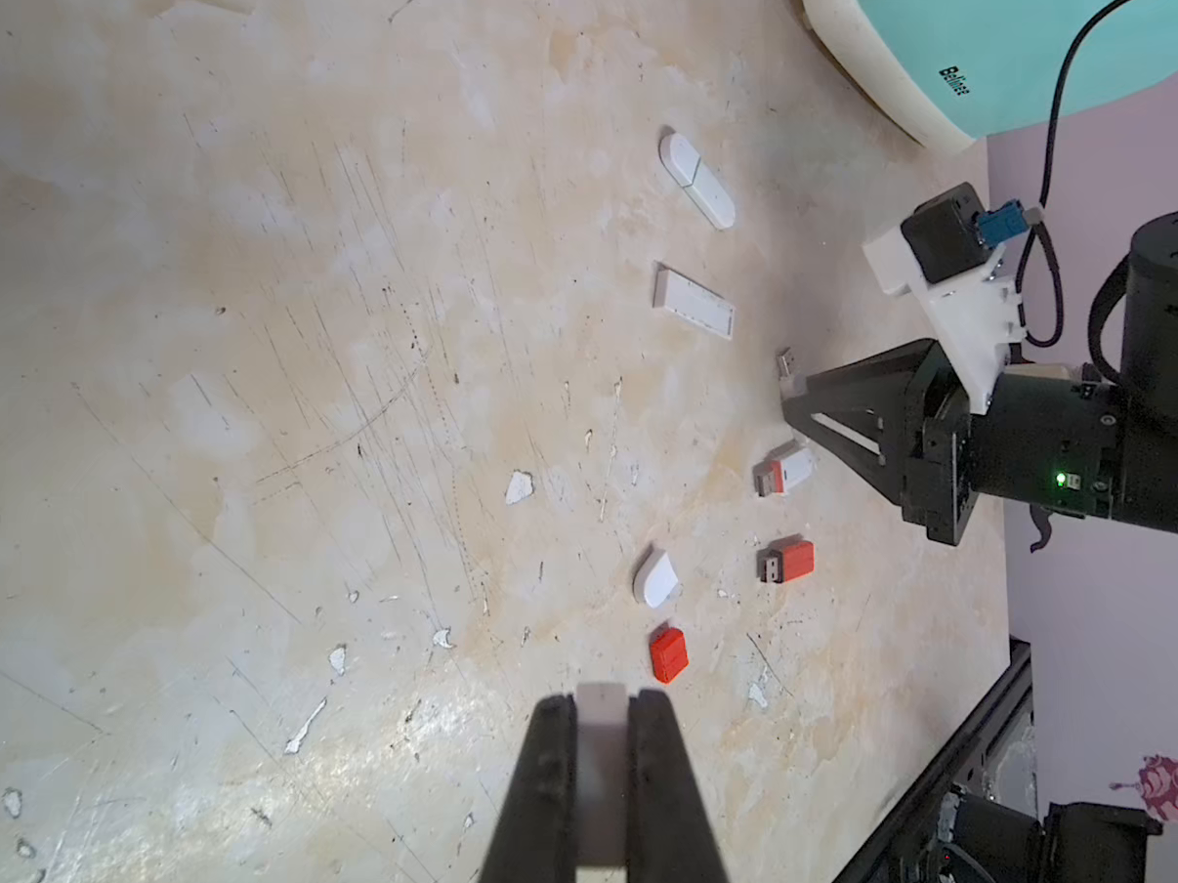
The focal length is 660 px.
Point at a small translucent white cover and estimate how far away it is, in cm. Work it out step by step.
Pixel: (603, 768)
Edges: (601, 683), (601, 868)
Size in the image = 868 - 683 = 185 px
Physical size ≈ 2.2 cm
Depth = focal length * physical size / size in the image = 660 * 2.2 / 185 = 7.8 cm
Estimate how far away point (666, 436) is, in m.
0.311
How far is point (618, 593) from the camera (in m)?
0.284
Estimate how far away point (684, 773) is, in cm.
7.6
